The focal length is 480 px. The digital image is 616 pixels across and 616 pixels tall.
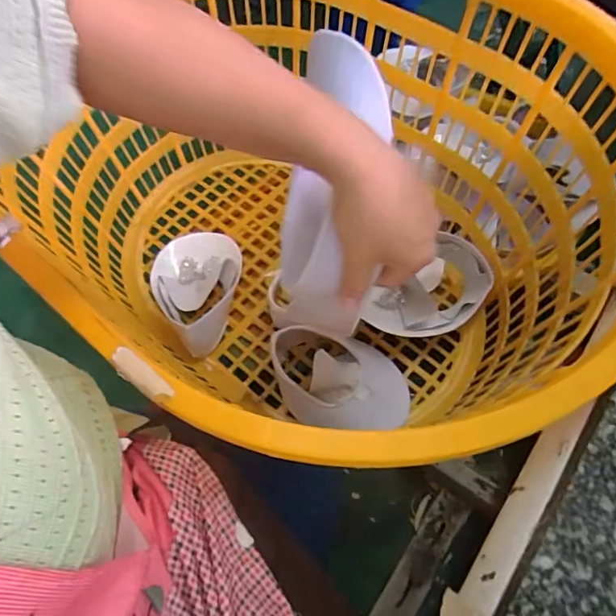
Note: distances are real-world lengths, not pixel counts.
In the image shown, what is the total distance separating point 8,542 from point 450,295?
56.3 centimetres

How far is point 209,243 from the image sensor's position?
26.49 inches

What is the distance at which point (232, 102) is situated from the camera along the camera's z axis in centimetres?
27.0

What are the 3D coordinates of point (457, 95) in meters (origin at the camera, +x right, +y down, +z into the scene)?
(0.153, -0.220, 0.542)

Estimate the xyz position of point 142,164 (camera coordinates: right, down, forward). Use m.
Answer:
(-0.239, -0.199, 0.682)

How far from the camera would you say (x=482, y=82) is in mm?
520

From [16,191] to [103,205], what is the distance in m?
0.17

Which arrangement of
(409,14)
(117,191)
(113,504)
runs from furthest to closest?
(117,191)
(409,14)
(113,504)

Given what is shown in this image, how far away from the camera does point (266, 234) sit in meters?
0.68

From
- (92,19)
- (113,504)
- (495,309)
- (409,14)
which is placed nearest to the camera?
(92,19)

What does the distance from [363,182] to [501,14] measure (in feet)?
1.03

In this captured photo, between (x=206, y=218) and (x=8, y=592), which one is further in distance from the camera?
(x=206, y=218)

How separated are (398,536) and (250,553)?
2.385 ft

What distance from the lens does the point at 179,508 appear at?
0.32m

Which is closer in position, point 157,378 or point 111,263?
point 157,378

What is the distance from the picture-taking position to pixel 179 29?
258mm

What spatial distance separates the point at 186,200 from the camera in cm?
71.4

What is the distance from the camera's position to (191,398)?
0.28 metres

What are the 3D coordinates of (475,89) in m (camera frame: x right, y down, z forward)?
(0.167, -0.220, 0.529)

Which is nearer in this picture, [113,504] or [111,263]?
[113,504]

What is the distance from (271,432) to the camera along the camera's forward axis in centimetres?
27.0

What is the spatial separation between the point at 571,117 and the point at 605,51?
0.06 meters

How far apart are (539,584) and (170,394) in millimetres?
223
